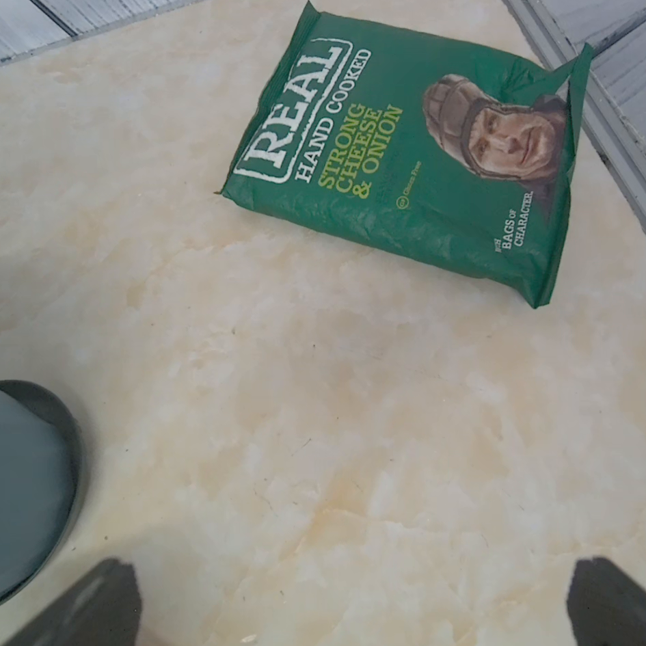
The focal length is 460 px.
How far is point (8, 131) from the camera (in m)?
0.409
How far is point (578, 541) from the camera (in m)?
0.252
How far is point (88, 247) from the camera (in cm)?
35.5
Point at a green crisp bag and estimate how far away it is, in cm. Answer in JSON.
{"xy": [408, 145], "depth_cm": 32.6}
